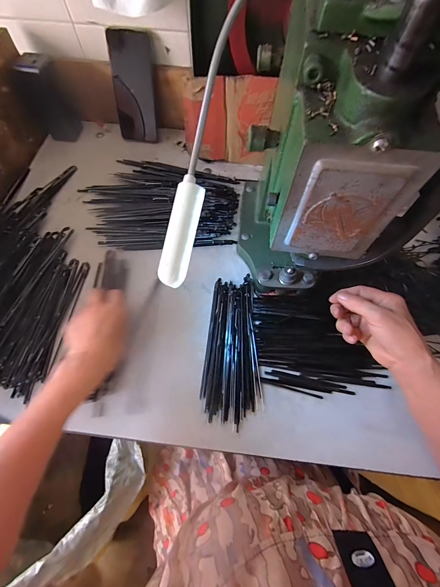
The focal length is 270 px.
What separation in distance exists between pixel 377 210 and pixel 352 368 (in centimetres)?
23.3

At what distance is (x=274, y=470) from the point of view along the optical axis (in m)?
0.39

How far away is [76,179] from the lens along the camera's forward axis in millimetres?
501

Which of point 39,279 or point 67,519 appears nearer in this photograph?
point 39,279

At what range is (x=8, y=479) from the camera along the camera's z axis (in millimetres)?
221

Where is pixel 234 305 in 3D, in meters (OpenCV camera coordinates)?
(0.021, 0.018, 0.392)

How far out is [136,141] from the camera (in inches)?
21.76

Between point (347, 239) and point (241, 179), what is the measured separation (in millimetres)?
321

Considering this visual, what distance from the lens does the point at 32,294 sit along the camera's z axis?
0.39m

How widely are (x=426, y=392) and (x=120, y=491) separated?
1.475 ft

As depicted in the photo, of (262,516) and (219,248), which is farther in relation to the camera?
(219,248)

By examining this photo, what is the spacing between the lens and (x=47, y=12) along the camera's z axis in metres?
0.44

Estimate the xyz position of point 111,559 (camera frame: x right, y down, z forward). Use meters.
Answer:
(-0.255, 0.625, 0.625)

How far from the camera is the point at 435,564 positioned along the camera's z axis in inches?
7.76

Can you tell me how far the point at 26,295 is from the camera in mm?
387

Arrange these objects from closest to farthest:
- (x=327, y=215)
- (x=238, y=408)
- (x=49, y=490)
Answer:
(x=327, y=215), (x=238, y=408), (x=49, y=490)

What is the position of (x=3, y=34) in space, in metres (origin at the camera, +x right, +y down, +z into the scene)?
(-0.361, -0.430, 0.443)

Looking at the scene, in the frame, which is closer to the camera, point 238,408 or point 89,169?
point 238,408

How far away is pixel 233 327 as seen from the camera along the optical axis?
0.38 m

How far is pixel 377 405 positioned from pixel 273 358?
142mm

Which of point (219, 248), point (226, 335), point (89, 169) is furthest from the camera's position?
point (89, 169)

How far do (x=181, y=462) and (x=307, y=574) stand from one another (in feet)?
0.98

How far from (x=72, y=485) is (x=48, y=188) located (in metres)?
0.71
